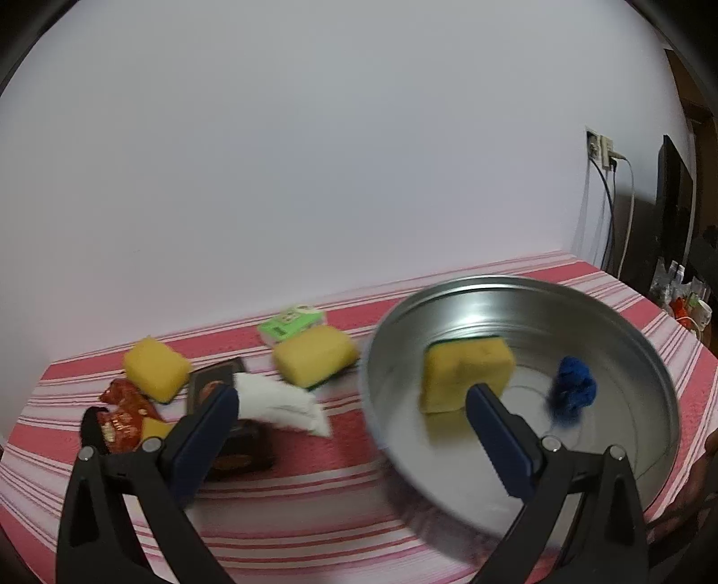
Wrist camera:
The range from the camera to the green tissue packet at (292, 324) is 0.293 m.
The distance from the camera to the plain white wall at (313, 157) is 0.275 m.
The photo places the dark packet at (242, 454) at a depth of 0.163 m.
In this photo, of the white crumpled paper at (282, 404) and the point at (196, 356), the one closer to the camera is the white crumpled paper at (282, 404).
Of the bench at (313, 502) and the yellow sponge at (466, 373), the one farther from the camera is the yellow sponge.
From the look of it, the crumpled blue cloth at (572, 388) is 0.169 m from the camera.
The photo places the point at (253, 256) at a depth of 0.318 m.
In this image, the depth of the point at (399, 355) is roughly 0.226 m.
